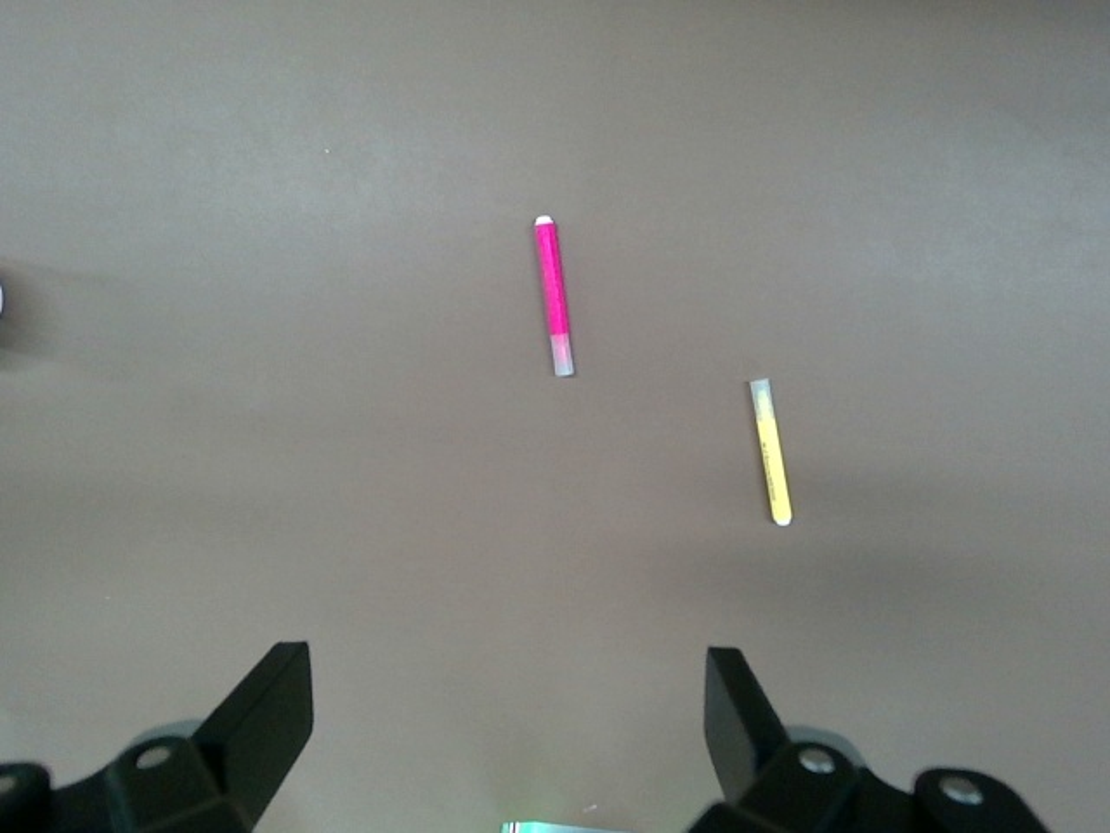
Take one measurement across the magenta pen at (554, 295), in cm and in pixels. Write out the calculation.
True size ~ 13.4 cm
Edge pixels: (543, 215), (565, 375)
Size in pixels = sqrt((565 - 543)**2 + (375 - 215)**2) = 162 px
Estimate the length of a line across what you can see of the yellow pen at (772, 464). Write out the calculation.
True size ~ 13.1 cm
Edge pixels: (759, 381), (783, 524)
Size in pixels = sqrt((783 - 759)**2 + (524 - 381)**2) = 145 px
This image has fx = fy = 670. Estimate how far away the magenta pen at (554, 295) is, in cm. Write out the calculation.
Distance = focal length * true size / size in pixels = 670 * 13.4 / 162 = 55.4 cm
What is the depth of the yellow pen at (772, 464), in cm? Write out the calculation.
Distance = focal length * true size / size in pixels = 670 * 13.1 / 145 = 60.5 cm
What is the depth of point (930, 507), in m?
0.593
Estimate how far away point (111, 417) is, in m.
0.601
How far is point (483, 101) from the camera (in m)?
0.543
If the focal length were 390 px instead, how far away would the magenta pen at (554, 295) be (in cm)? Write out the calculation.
Distance = focal length * true size / size in pixels = 390 * 13.4 / 162 = 32.3 cm
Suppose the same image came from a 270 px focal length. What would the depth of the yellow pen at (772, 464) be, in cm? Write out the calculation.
Distance = focal length * true size / size in pixels = 270 * 13.1 / 145 = 24.4 cm
